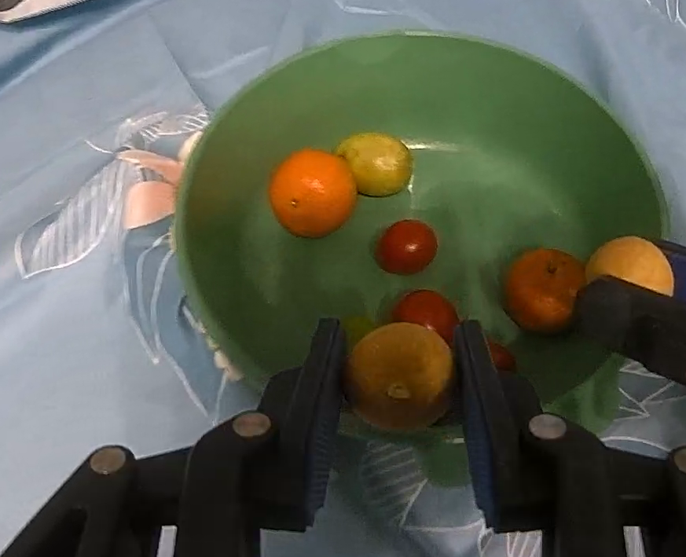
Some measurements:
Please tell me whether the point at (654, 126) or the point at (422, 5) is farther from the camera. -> The point at (422, 5)
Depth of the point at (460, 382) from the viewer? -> 10.6 cm
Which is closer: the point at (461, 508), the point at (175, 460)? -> The point at (175, 460)
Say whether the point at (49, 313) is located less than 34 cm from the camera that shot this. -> Yep
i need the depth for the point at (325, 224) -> 24.2 cm
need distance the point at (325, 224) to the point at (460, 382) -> 14.9 cm
